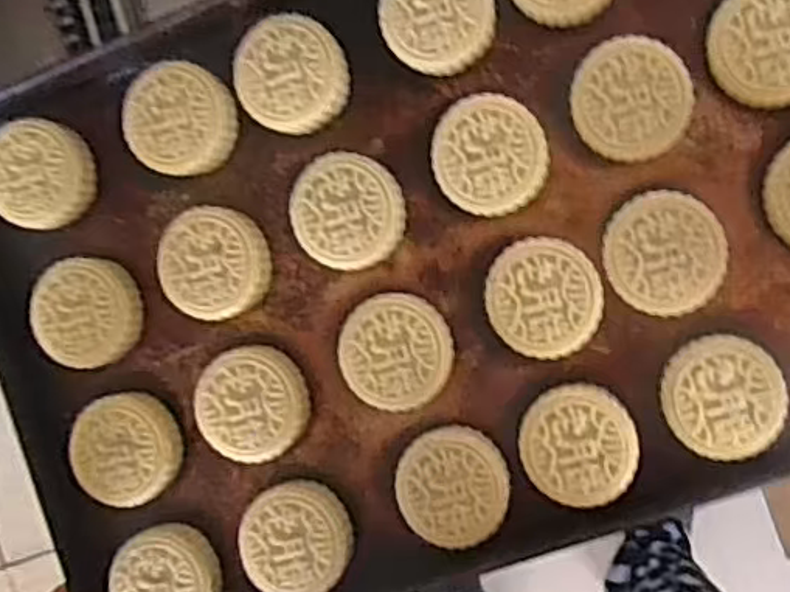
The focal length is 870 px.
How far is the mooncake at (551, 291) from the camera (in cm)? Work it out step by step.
Endpoints: (543, 237), (543, 360)
True span ≈ 7.7 cm
Span in pixels = 360 - 237 = 123 px
Distance = focal length × true span / span in pixels = 870 × 7.7 / 123 = 54.5 cm
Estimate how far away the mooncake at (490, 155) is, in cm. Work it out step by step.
Endpoints: (490, 93), (490, 218)
True span ≈ 7.8 cm
Span in pixels = 218 - 93 = 125 px
Distance = focal length × true span / span in pixels = 870 × 7.8 / 125 = 54.3 cm
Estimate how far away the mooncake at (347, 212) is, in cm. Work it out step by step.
Endpoints: (347, 151), (347, 271)
True span ≈ 7.6 cm
Span in pixels = 271 - 151 = 120 px
Distance = focal length × true span / span in pixels = 870 × 7.6 / 120 = 55.1 cm
